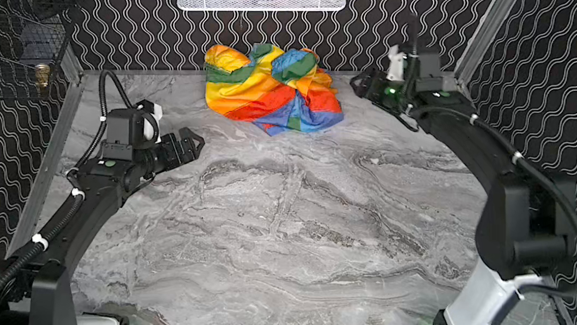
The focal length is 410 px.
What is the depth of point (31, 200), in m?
1.017
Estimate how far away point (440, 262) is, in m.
0.870
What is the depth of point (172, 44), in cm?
119.9
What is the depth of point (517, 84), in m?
1.016
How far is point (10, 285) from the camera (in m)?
0.454
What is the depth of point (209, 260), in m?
0.878
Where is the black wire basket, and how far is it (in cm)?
(12, 49), 94.5 cm
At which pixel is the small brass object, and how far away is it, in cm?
(41, 70), 82.7 cm
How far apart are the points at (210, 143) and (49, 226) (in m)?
0.589
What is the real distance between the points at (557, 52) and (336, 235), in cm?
92.4
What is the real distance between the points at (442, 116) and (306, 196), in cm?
41.7
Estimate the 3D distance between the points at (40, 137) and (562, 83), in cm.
123.6
